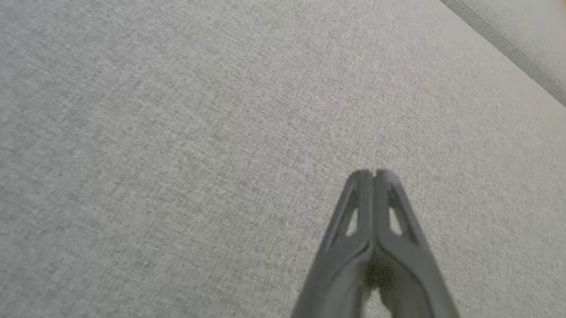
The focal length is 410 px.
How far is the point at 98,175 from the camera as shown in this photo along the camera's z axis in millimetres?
155

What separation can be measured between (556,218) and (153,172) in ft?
0.854

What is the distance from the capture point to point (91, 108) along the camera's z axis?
0.538ft

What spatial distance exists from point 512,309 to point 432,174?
8.5 centimetres

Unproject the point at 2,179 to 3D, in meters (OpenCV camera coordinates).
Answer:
(-0.085, 0.006, 0.143)

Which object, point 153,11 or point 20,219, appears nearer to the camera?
point 20,219

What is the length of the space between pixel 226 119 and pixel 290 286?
75mm

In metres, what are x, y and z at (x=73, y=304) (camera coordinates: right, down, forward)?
(-0.061, 0.043, 0.136)

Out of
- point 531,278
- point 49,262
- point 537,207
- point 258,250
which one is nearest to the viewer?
point 49,262

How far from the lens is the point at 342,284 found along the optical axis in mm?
69

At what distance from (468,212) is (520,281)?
0.050m

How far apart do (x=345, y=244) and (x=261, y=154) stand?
0.362ft

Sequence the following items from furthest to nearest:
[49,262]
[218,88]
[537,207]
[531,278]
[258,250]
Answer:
[537,207] > [531,278] > [218,88] > [258,250] > [49,262]

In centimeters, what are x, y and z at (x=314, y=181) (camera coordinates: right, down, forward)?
(1.4, 1.0, 18.8)

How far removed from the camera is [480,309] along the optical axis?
0.637 ft

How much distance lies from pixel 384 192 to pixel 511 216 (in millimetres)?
194

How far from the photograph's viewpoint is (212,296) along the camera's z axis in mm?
151

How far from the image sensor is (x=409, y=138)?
0.759 feet

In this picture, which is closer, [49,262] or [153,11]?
[49,262]

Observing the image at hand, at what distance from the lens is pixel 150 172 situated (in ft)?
0.530

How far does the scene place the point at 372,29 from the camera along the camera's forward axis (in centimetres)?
27.6

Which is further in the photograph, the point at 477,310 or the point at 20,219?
the point at 477,310

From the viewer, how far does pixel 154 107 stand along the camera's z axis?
17.4 cm
